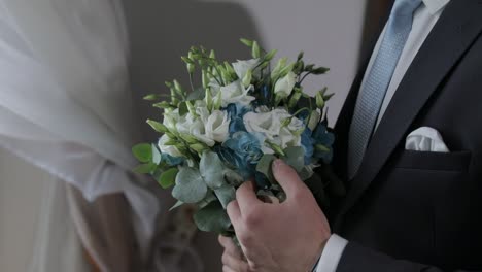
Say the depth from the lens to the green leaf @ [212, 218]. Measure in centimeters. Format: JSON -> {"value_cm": 136.6}
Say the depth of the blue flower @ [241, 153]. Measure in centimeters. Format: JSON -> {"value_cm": 128.9}
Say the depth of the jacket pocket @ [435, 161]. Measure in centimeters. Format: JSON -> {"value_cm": 127.4}
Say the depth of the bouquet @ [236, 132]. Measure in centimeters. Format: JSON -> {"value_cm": 129.4}
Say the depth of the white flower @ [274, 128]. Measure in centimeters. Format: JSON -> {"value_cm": 128.7}
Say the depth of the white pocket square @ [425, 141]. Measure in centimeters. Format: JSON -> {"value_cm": 128.5}
